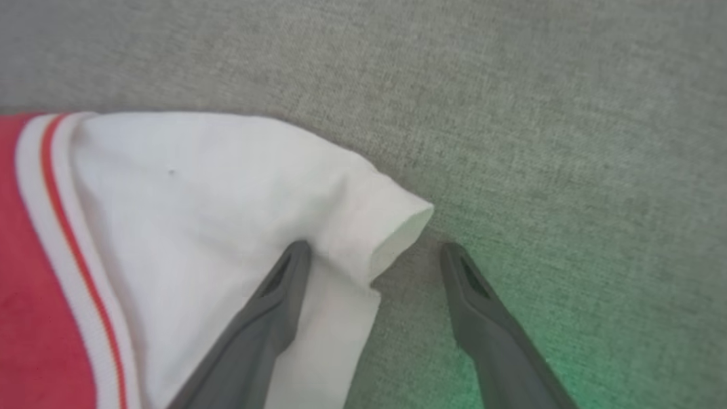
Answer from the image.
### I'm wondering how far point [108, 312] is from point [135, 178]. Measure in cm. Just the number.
4.2

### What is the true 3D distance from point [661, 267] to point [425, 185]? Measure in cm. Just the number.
7.6

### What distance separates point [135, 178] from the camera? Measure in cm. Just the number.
10.8

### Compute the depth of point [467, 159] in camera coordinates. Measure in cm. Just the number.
10.8

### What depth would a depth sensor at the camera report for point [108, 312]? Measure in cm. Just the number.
10.4

